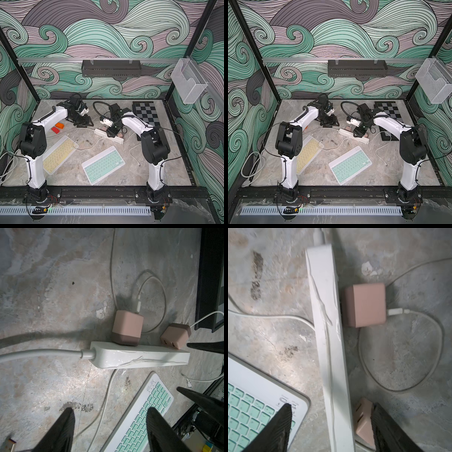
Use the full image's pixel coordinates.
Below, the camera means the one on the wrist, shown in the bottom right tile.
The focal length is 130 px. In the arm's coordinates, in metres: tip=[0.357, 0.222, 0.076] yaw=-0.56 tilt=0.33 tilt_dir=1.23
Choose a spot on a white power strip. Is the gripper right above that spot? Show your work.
White power strip: pixel (328, 324)
Spot straight below the gripper: (331, 384)
Offset right in the picture ≈ -0.005 m
Offset up in the picture ≈ 0.058 m
Picture right, in the arm's axes = (cos(yaw), sin(yaw)) = (cos(-0.56), sin(-0.56)) = (0.847, -0.531)
Picture up, in the arm's axes = (-sin(yaw), cos(yaw)) = (0.531, 0.847)
Move = offset right × picture right + offset up × picture up = -0.005 × (0.847, -0.531) + 0.058 × (0.531, 0.847) = (0.027, 0.052) m
New position = tip + move = (0.357, 0.222) + (0.027, 0.052) = (0.384, 0.274) m
Distance to move = √(0.027² + 0.052²) = 0.059 m
Lined up (within 0.02 m)? 0.059 ≥ 0.02, so no
